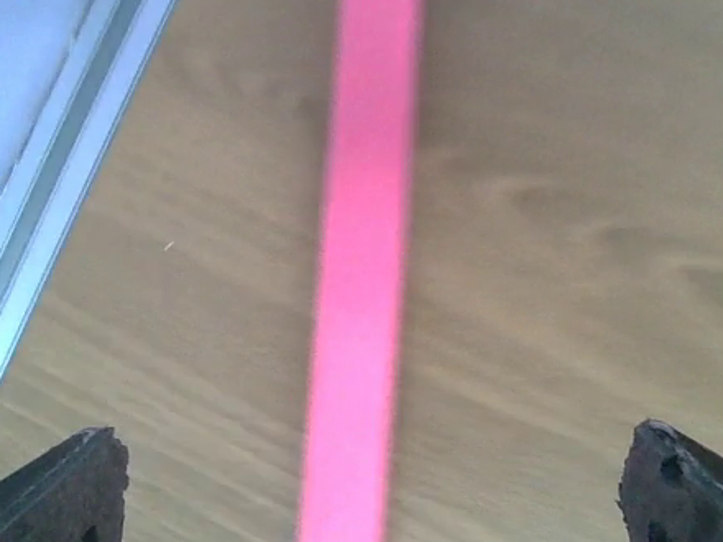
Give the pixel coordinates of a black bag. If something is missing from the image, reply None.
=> None
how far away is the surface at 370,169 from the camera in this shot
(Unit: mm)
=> 176 millimetres
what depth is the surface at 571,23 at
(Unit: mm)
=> 179 millimetres
